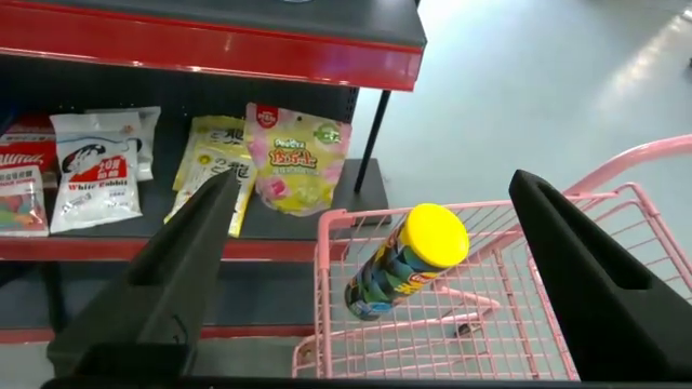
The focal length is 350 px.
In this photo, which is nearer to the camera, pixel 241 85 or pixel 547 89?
pixel 241 85

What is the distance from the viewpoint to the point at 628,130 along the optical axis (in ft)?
6.603

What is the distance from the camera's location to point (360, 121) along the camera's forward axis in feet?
5.373

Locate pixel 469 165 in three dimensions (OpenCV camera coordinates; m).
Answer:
(0.584, -0.136, 1.648)

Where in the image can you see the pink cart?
(358,217)

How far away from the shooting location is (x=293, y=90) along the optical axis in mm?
722

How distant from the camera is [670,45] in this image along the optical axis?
278.3cm

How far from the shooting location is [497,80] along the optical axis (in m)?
2.035

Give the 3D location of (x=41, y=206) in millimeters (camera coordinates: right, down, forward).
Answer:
(-505, 19, 594)

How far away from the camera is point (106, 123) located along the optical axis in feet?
2.156

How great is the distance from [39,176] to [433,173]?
1343 millimetres

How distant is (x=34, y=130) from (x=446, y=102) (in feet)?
5.489

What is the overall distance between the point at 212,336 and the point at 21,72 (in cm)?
70.5

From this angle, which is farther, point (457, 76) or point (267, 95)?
point (457, 76)

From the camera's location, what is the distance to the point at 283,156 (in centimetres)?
58.3

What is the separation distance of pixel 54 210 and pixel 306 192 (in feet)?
1.384

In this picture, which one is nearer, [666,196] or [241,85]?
[241,85]

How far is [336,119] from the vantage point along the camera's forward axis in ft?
2.598
